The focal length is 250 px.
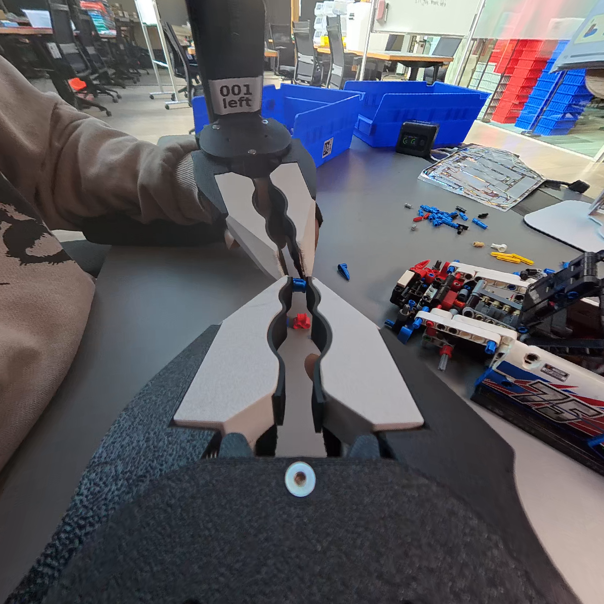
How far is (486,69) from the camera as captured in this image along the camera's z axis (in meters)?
3.98

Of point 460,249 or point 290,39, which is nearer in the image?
point 460,249

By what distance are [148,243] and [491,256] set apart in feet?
1.38

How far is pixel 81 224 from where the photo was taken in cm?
30.8

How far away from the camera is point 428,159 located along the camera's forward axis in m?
0.56

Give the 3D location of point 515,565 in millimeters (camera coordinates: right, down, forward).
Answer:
(33, 41, 40)

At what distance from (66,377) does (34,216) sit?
0.475 ft

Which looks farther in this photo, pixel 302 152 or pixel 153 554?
pixel 302 152

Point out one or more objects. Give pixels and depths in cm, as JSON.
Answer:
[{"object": "sheet", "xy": [480, 176], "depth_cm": 46.1}]

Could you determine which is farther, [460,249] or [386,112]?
[386,112]

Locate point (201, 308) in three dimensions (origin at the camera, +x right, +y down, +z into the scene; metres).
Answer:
(-0.096, 0.006, 0.242)

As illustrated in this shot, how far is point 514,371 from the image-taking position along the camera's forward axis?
166 millimetres

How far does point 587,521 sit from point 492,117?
574.7 centimetres

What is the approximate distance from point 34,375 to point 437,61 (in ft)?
12.92

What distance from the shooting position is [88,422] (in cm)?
16.9

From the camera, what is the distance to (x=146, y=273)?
274 millimetres

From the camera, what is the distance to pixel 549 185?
18.80 inches

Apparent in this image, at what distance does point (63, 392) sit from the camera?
18.2cm
